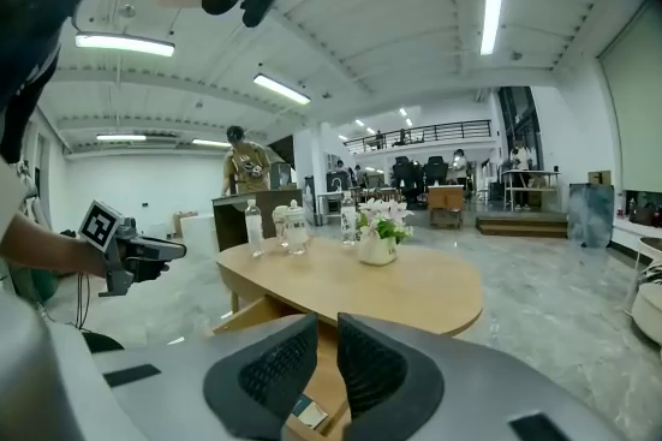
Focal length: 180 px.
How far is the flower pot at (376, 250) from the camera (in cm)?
55.0
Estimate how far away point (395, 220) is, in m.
0.493
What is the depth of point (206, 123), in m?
3.788
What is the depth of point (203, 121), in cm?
367.8
